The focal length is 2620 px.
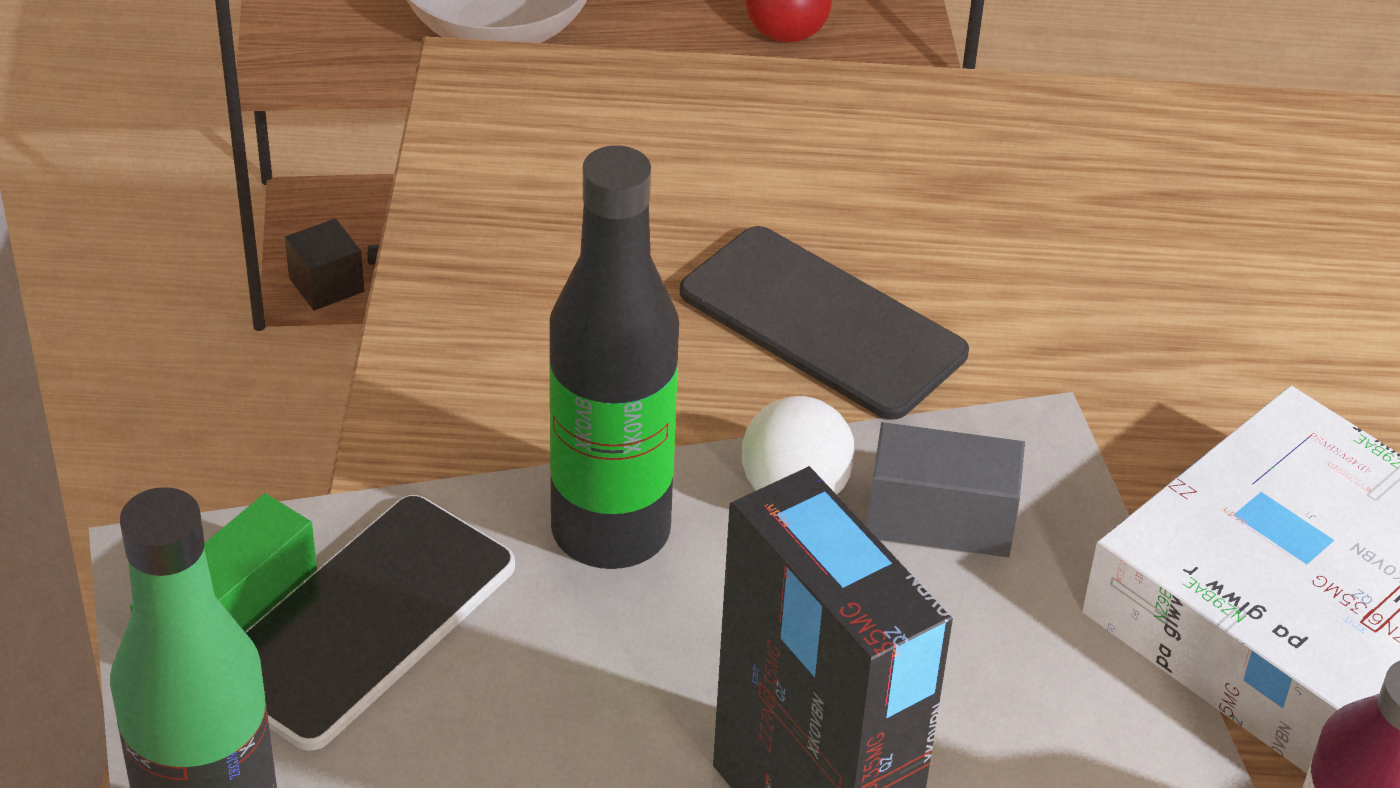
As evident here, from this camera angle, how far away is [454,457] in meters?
1.335

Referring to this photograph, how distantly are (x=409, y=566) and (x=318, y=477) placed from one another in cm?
108.1

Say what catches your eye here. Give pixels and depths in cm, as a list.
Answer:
- phone (371, 616): 124.8 cm

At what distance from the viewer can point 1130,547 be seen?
4.055 ft

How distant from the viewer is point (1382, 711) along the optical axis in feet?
3.462

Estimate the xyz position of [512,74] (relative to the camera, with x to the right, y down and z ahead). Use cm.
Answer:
(-11.2, -19.0, 156.0)

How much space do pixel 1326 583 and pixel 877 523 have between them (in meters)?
0.218

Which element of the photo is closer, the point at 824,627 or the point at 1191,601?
the point at 824,627

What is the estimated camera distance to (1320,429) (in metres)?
1.296

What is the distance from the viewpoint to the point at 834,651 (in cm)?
104.5

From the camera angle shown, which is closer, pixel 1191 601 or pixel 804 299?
pixel 1191 601

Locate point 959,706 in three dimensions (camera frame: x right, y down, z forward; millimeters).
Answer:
(122, 147, 1232)

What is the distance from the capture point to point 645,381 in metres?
1.200

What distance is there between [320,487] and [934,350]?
3.435 ft

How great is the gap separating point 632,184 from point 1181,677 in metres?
0.359

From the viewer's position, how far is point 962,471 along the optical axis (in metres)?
1.277

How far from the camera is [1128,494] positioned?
4.375 feet
